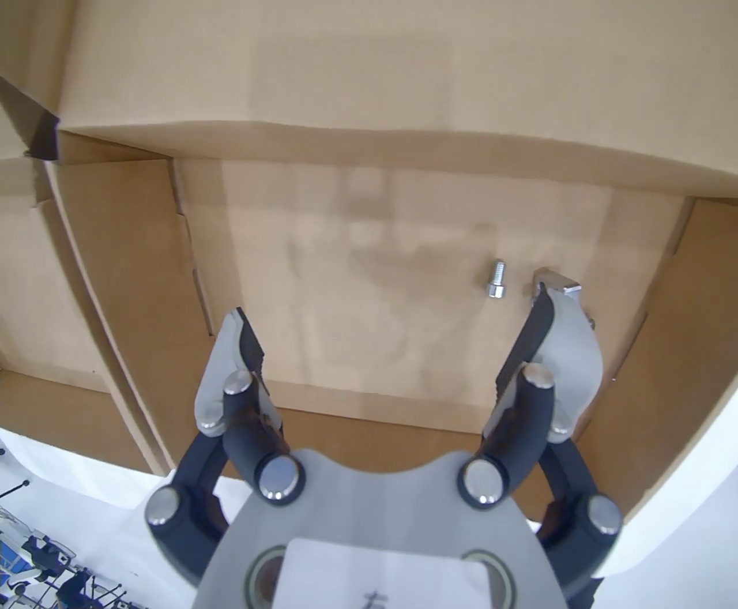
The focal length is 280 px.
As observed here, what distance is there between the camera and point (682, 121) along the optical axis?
0.266 feet

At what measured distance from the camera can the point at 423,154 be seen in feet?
0.391

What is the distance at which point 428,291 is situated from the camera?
0.588 ft

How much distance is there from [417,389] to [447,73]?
0.637ft

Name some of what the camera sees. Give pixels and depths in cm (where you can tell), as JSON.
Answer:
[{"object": "small metal block", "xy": [563, 285]}, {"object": "small bolt", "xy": [497, 280], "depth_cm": 16.8}]

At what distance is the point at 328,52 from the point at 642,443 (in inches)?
10.33

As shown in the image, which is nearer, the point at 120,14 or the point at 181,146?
the point at 120,14

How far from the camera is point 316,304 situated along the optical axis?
18.9 centimetres

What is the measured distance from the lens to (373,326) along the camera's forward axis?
193 mm

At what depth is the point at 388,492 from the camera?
5.7 centimetres

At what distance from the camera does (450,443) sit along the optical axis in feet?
0.717

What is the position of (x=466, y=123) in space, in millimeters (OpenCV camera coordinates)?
(26, -51, 86)

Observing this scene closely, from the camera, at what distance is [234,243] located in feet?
0.577

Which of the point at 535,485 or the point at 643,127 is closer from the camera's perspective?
the point at 643,127

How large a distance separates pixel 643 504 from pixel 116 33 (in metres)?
0.356

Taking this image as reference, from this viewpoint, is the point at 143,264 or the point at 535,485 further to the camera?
the point at 535,485

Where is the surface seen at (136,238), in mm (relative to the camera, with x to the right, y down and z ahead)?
(-134, -27, 140)

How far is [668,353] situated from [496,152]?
0.163 m
